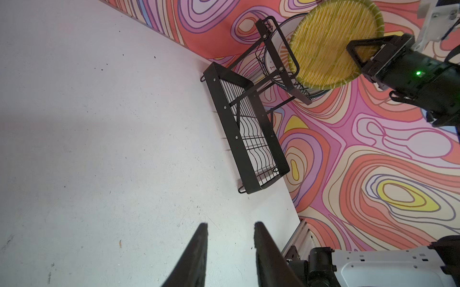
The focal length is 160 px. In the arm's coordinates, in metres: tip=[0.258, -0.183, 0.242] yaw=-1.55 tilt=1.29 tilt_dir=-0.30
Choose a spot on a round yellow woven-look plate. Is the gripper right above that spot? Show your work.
Round yellow woven-look plate: at (341, 21)
Spot straight below the gripper: (105, 258)
Error right in the image ≈ 0.166 m
Error up in the image ≈ 0.381 m
Image right, in the arm's axes = (cos(yaw), sin(yaw)) = (cos(-1.55), sin(-1.55)) = (0.021, -1.000)
Image up, in the arm's axes = (-sin(yaw), cos(yaw)) = (1.000, 0.021)
Move = error right · image right + error up · image up = 0.166 · (0.021, -1.000) + 0.381 · (1.000, 0.021) = (0.384, -0.158) m
Target = tip + move = (0.258, -0.183) + (0.384, -0.158) = (0.642, -0.341) m
Length of the move = √(0.384² + (-0.158)²) = 0.415 m
Lined up (within 0.02 m)? 0.415 ≥ 0.02, so no
